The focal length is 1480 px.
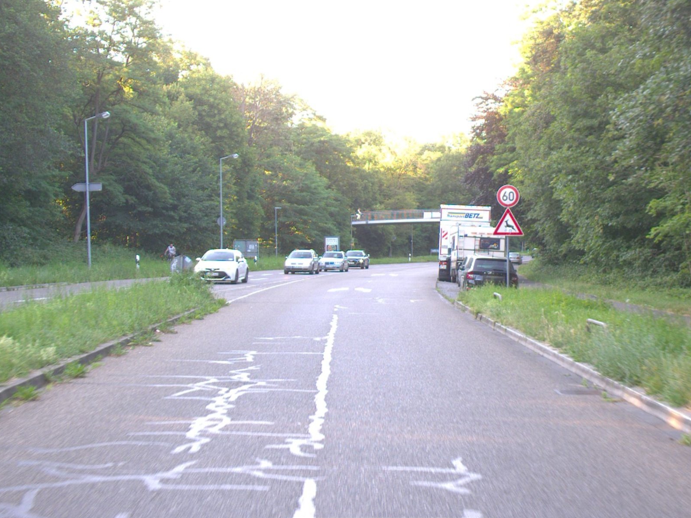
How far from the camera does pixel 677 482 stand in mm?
9867

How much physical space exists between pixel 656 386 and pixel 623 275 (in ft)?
134

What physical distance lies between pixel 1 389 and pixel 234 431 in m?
3.15

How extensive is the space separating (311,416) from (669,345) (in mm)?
5339

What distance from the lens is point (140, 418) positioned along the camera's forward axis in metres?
13.5

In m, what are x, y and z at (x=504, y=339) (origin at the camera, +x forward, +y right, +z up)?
(25.37, 2.73, -1.36)

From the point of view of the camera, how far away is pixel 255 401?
1495 cm

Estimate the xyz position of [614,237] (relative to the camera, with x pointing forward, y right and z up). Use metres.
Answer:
(55.98, 10.16, 0.80)

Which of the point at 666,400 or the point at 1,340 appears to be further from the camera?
the point at 1,340

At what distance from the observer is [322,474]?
10151 millimetres

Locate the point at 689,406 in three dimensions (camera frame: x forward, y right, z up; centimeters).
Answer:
(1307, 304, -129)

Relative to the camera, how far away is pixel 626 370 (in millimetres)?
15464

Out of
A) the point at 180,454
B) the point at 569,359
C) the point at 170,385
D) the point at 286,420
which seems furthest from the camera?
the point at 569,359

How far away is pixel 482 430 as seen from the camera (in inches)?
501

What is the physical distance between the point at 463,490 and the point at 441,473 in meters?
0.70

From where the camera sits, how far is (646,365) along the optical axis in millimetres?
15467

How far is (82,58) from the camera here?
228 ft

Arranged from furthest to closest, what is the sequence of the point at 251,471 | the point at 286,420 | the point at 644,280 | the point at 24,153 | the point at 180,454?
the point at 24,153 > the point at 644,280 > the point at 286,420 > the point at 180,454 > the point at 251,471

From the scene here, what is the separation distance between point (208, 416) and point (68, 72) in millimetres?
59307

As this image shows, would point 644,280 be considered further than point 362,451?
Yes

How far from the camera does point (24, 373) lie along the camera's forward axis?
51.4 feet

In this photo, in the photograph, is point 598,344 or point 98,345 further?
point 98,345

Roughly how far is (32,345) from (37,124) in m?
52.9
